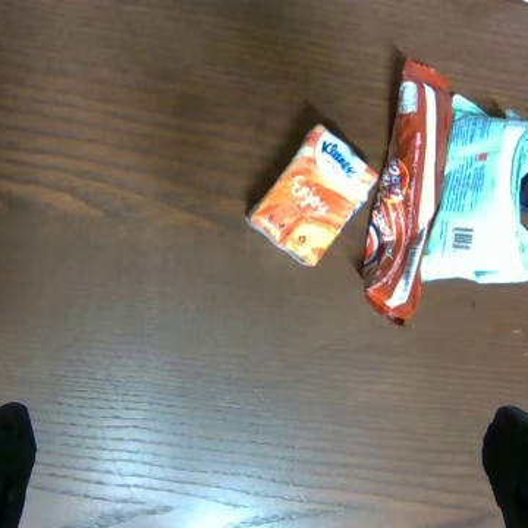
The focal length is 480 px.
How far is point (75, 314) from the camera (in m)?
0.30
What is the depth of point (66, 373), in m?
0.30
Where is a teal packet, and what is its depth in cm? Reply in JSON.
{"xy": [481, 250], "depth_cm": 29.4}
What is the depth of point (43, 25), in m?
0.30
